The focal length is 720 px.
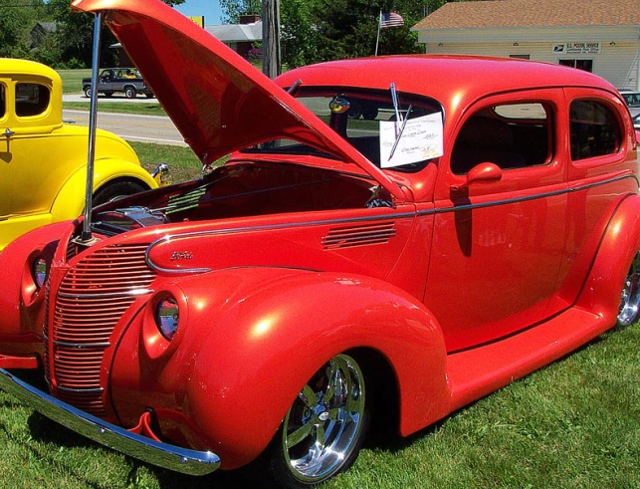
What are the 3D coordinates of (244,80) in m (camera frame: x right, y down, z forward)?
(-0.34, -0.74, 3.25)

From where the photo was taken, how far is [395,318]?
10.4 ft

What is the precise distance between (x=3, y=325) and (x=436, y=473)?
2.26 meters

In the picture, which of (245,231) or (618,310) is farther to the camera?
(618,310)

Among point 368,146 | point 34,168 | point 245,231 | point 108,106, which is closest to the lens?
point 245,231

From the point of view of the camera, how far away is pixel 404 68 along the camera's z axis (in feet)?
13.6

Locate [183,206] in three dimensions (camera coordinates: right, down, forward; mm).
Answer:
(-790, -219, 4177)

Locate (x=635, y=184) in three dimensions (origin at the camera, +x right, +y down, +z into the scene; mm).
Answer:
(2306, -437, 5265)

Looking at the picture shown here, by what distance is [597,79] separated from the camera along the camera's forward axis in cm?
500

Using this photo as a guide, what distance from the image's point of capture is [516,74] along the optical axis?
4229 millimetres

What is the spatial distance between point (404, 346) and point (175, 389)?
3.40 feet

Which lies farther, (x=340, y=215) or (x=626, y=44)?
(x=626, y=44)

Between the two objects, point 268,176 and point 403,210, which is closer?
point 403,210

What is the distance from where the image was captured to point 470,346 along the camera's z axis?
4150mm

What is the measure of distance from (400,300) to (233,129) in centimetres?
141

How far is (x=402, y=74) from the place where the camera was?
4.08 m

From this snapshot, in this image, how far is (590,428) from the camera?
12.5ft

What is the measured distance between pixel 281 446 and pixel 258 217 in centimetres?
101

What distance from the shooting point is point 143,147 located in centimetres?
1462

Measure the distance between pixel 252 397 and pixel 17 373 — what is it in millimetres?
1908

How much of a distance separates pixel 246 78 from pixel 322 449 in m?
1.70

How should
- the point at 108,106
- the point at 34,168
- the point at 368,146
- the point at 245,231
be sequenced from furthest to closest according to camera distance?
the point at 108,106, the point at 34,168, the point at 368,146, the point at 245,231

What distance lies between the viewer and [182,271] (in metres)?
3.06
